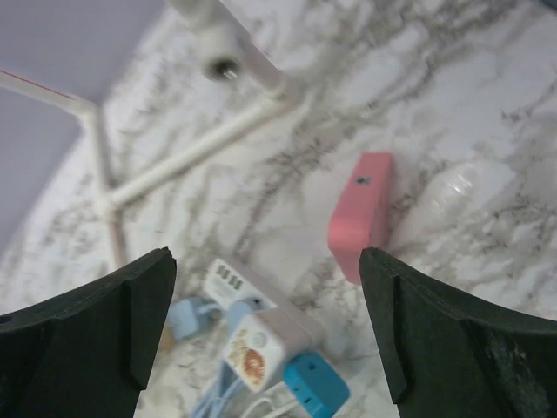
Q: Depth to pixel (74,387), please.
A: I'd estimate 3.0 inches.
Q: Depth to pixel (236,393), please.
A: I'd estimate 15.7 inches.
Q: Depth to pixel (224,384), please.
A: I'd estimate 15.8 inches.
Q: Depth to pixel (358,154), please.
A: I'd estimate 14.9 inches.
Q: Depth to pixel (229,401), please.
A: I'd estimate 15.8 inches.
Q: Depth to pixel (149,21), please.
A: I'd estimate 22.6 inches.
